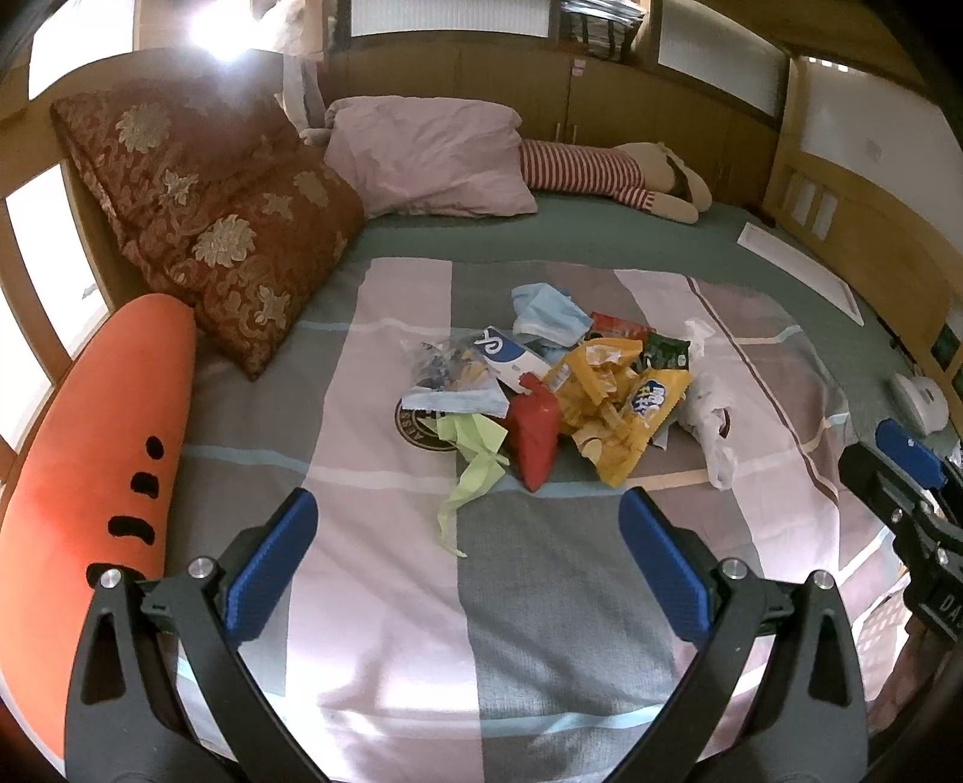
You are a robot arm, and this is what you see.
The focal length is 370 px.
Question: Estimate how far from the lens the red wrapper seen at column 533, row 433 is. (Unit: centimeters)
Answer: The camera is 29 cm from the red wrapper seen at column 533, row 433.

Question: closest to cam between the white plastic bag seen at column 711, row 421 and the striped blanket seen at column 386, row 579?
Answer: The striped blanket is nearer.

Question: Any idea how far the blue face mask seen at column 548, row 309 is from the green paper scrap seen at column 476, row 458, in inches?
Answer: Estimated: 7 in.

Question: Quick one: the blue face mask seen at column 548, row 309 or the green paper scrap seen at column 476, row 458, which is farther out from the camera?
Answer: The blue face mask is deeper.

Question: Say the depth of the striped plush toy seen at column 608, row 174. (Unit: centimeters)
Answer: The camera is 86 cm from the striped plush toy seen at column 608, row 174.

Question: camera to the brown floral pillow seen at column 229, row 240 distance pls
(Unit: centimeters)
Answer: Estimated at 34 cm.

